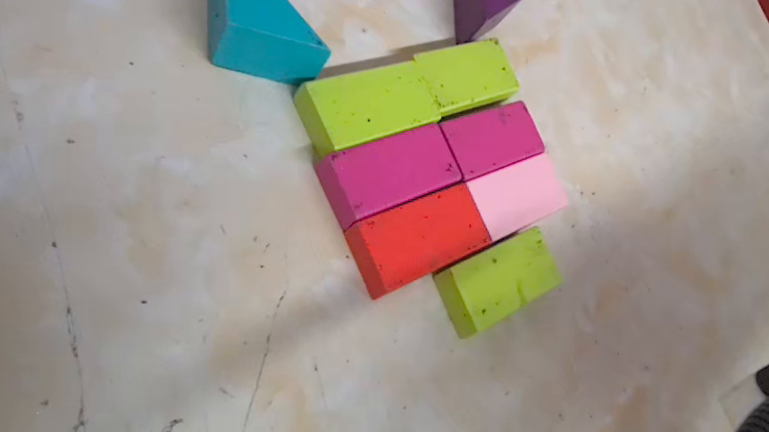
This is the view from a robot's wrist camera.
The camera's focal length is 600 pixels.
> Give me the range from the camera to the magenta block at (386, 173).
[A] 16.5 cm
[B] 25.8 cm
[B]
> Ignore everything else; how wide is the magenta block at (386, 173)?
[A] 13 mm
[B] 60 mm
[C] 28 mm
[C]
